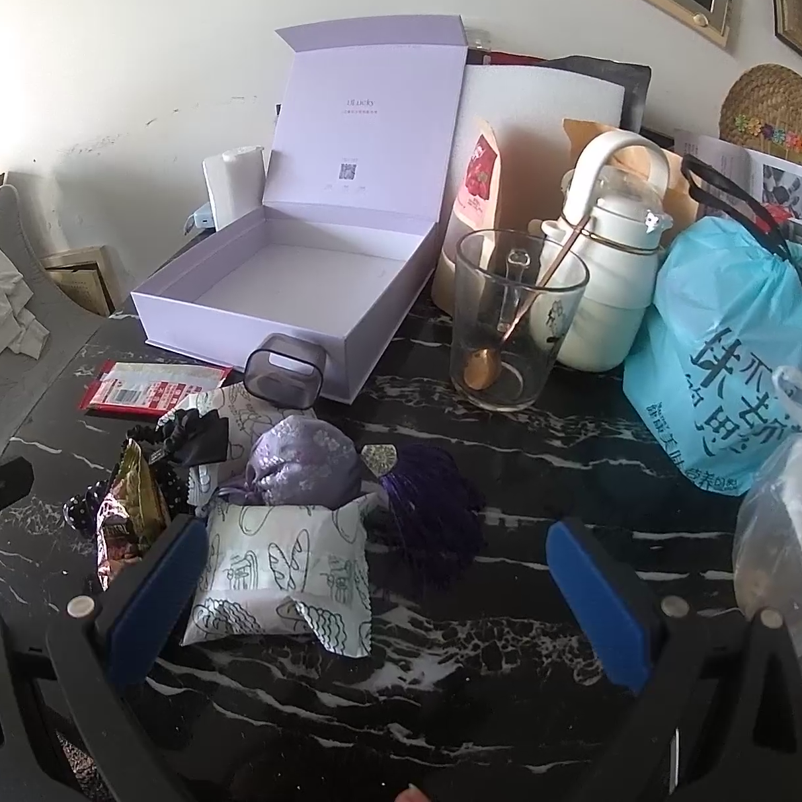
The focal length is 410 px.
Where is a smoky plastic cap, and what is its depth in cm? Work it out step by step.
Location: (287, 376)
Edges: (247, 359), (322, 384)
Apparent size = √((322 − 247)² + (384 − 359)²) = 79 px
Actual size ≈ 5.0 cm
Depth = focal length × actual size ÷ apparent size = 410 × 5.0 ÷ 79 = 25.9 cm
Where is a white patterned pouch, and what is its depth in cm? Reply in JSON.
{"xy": [281, 571], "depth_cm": 16.4}
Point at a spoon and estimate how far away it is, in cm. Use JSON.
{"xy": [512, 326], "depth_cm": 23.0}
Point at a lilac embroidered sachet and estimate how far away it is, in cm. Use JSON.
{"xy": [307, 462], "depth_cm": 20.1}
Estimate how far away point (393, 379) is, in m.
0.32
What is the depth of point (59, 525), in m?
0.22
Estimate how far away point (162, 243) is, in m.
0.79
